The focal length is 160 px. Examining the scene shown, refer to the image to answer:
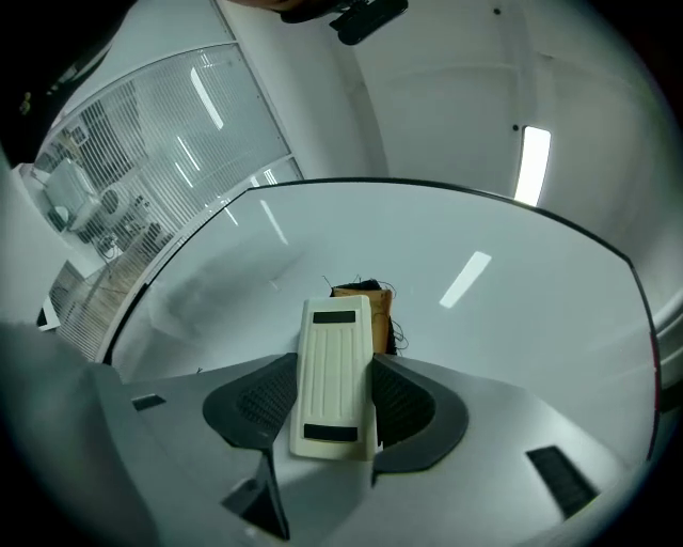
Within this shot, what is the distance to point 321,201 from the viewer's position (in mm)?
312

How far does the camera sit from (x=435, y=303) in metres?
0.131

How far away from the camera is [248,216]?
0.385 meters

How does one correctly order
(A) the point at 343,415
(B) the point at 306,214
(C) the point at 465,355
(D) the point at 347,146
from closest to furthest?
(A) the point at 343,415
(C) the point at 465,355
(B) the point at 306,214
(D) the point at 347,146

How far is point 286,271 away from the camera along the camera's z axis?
207 millimetres

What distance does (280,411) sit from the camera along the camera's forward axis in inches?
2.68

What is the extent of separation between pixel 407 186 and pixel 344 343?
29.9 cm

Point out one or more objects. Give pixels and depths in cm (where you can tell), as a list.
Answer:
- whiteboard [502,321]
- eraser [333,369]: 9.1 cm

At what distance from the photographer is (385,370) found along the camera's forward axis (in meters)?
0.076

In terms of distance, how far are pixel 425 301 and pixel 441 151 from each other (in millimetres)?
1882

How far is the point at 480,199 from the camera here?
0.202 meters

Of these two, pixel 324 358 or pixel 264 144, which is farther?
pixel 264 144

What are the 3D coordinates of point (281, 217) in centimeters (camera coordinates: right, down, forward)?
(-12.3, -11.3, 31.6)

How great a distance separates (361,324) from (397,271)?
0.275 ft

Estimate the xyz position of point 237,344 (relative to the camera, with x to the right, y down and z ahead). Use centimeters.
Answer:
(-11.7, 8.3, 15.6)

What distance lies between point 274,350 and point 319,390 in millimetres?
78

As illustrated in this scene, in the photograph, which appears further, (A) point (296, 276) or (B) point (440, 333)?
(A) point (296, 276)

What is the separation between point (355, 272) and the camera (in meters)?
0.176
